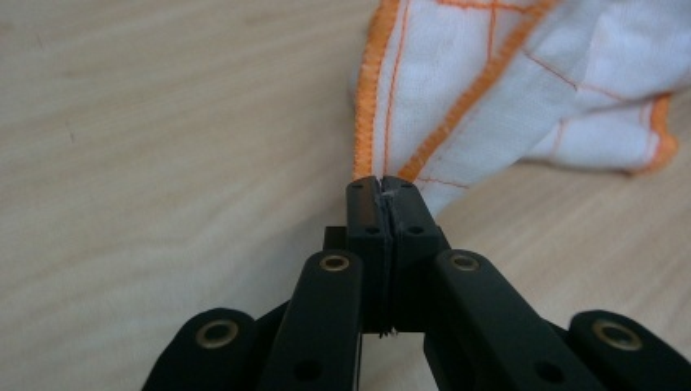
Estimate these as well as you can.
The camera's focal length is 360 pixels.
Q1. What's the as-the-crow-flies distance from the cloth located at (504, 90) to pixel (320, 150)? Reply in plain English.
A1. Roughly 7.6 centimetres.

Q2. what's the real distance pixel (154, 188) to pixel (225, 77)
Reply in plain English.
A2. Roughly 6.6 centimetres.

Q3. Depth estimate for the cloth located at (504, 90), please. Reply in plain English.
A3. Looks like 13.0 centimetres.

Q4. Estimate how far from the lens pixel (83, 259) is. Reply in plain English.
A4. I'd estimate 12.6 centimetres.

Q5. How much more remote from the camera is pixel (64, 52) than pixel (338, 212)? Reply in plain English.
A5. Roughly 3.7 centimetres farther from the camera.

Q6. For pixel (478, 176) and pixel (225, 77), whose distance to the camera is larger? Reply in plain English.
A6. I think pixel (225, 77).

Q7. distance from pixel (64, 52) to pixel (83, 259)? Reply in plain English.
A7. ~11.7 centimetres

